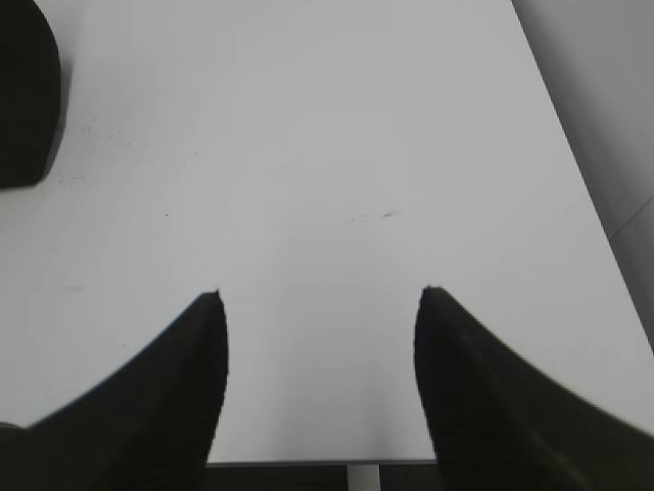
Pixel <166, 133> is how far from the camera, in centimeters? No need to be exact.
About 43 centimeters.
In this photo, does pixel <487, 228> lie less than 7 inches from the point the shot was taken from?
Nope.
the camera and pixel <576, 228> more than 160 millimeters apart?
Yep.
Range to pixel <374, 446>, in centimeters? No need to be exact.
About 31 centimeters.
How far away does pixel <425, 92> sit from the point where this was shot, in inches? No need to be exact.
About 19 inches.
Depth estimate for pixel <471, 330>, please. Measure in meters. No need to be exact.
About 0.10 meters.
